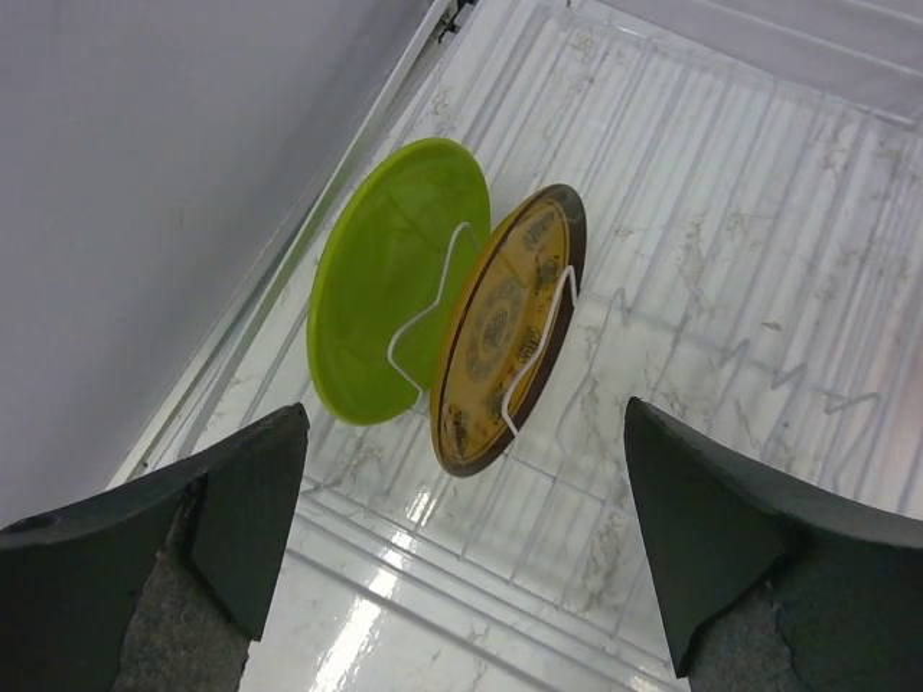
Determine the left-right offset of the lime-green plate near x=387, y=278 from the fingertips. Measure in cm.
3.7 to the left
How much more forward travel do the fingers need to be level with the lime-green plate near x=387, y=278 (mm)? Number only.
116
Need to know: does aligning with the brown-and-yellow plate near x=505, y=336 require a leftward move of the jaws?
No.
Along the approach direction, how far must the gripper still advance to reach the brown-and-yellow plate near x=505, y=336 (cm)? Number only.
11.4
